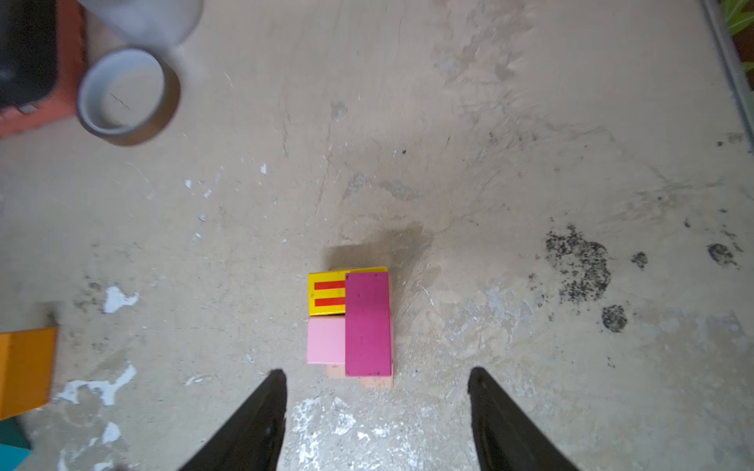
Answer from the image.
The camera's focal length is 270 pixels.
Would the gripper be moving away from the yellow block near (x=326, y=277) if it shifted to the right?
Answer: Yes.
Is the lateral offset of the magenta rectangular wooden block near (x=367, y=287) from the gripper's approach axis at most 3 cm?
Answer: Yes.
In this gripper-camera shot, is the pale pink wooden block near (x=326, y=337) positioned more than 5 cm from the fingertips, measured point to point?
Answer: Yes.
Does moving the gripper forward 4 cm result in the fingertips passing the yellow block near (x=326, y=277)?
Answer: No.
